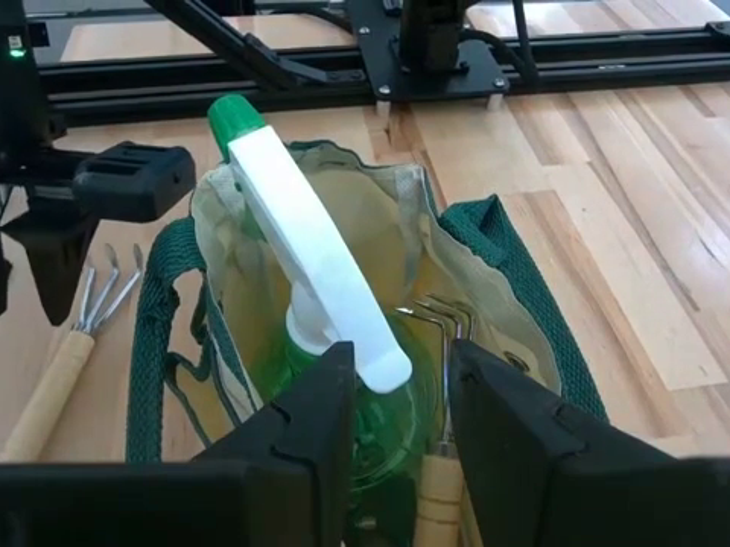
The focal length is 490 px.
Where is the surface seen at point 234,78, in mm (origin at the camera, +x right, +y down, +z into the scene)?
(-123, -184, 463)

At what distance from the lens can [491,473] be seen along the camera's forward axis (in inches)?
3.13

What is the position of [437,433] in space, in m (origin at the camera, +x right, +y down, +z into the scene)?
(0.029, 0.066, 0.201)

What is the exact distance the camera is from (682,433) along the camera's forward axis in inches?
11.13

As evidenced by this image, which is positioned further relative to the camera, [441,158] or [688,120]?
[688,120]

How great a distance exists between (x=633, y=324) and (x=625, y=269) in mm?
47

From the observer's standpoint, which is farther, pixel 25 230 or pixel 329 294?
pixel 25 230

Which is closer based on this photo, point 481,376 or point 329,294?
point 481,376

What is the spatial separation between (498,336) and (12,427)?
27.0cm

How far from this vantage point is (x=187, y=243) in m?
0.158

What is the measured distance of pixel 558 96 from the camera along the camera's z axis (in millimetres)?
484

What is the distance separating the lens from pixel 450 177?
1.335 feet

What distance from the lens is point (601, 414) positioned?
16.6cm

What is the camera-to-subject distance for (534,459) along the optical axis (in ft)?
0.215

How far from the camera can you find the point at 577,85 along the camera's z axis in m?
0.485

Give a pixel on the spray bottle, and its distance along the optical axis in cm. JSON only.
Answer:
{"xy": [330, 328], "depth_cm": 13.4}

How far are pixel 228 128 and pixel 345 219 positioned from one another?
0.242 feet

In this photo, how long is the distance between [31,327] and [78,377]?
0.172ft
